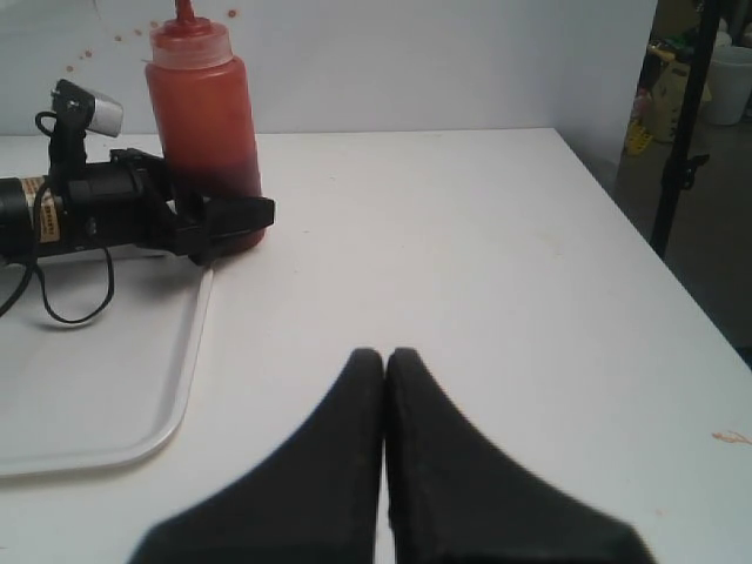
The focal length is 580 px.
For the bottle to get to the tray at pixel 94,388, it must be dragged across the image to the left.
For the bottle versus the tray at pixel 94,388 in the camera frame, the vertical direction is up.
